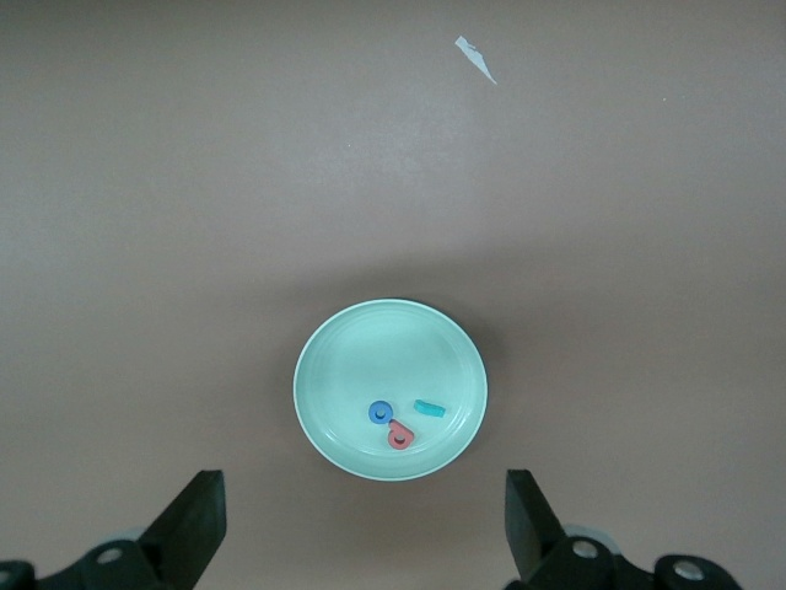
Of the green plate at (369, 357) and the white scrap at (475, 58), the one the claw is nearest to is the green plate.
Distance from the claw tips to the pink-red letter at (402, 436) is estimated at 35.9 centimeters.
